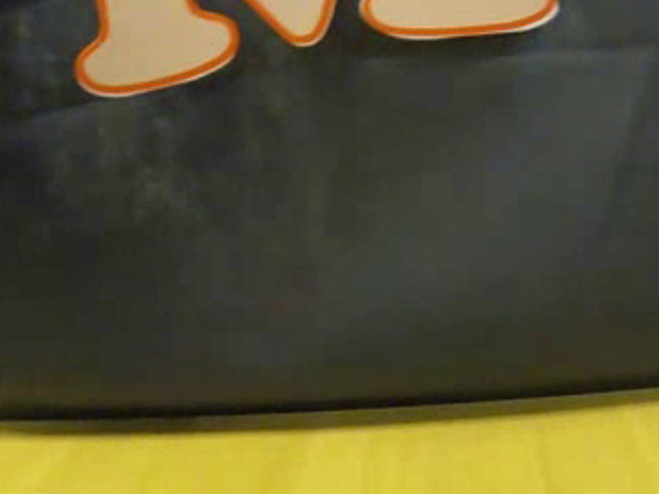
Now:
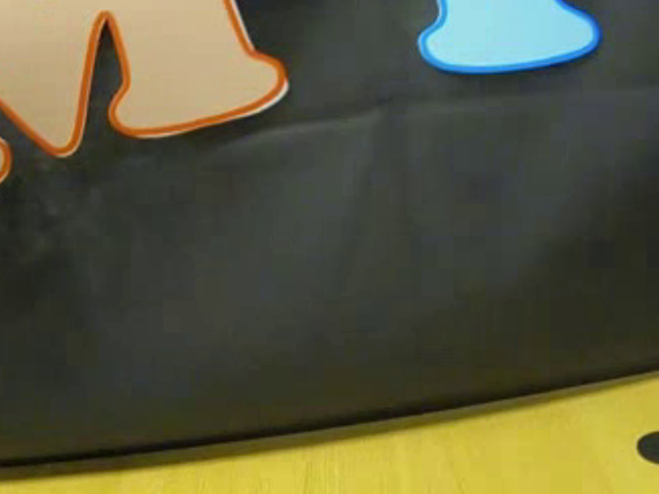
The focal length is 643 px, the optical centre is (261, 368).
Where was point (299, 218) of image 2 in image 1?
[567, 151]
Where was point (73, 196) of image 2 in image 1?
[302, 97]
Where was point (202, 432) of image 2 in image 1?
[414, 391]
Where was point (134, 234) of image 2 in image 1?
[378, 147]
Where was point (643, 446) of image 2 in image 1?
out of view
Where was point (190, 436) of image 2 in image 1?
[398, 395]
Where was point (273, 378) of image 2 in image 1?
[509, 333]
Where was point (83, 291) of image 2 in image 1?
[306, 209]
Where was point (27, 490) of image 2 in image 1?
[189, 447]
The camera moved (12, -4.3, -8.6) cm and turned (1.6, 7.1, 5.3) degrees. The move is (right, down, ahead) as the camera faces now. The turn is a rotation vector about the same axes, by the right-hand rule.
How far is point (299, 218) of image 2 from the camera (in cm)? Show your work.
Match in image 1: (567, 151)
Lens distortion: too large to triangulate
Depth by eye ≈ 51.6 cm
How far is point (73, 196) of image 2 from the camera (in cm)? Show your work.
Match in image 1: (302, 97)
Lens distortion: too large to triangulate
Depth by eye ≈ 50.6 cm
